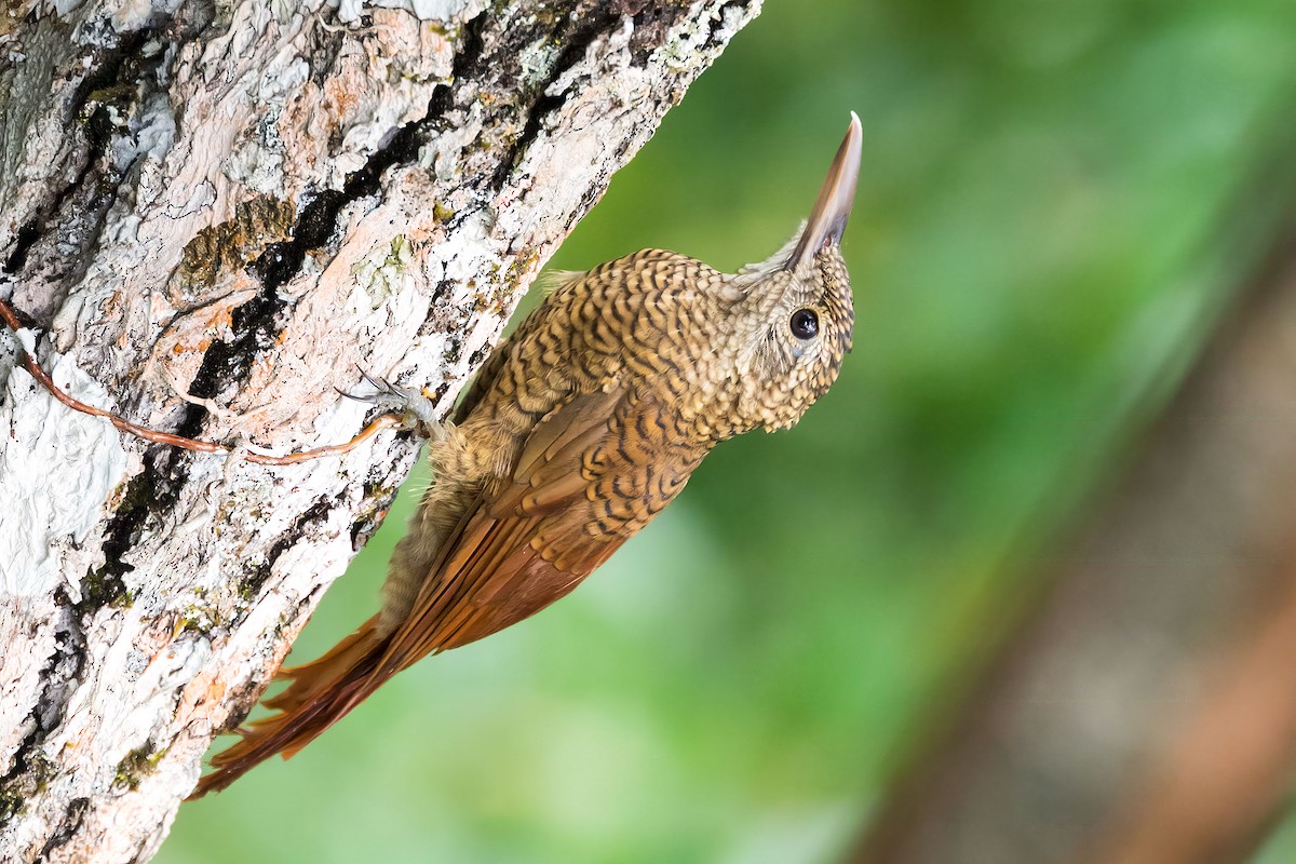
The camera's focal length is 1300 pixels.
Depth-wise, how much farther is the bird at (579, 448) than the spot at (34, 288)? about 6.1 cm
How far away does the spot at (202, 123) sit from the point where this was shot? about 23.4 cm
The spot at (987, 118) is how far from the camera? about 42.7 cm
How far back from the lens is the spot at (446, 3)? about 22.9 cm
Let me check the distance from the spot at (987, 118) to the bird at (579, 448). about 20.5 cm
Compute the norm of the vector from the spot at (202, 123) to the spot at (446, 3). about 4.9 cm
